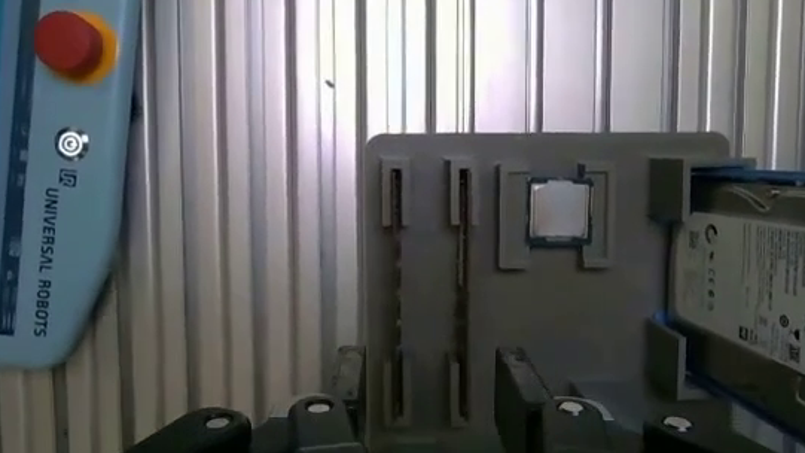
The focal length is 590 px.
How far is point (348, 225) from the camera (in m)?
0.340
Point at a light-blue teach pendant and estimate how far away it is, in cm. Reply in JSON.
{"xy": [3, 106], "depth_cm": 30.3}
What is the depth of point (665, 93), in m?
0.340
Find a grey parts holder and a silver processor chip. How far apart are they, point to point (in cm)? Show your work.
Grey parts holder: at (628, 286), depth ≈ 33.6 cm
Silver processor chip: at (560, 212), depth ≈ 32.2 cm
Offset across the image ≈ 6.1 cm
Depth offset = 33.6 - 32.2 = 1.4 cm
Straight-line distance = √(offset across the image² + depth offset²) = √(6.1² + 1.4²) = 6.3 cm
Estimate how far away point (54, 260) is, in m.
0.306
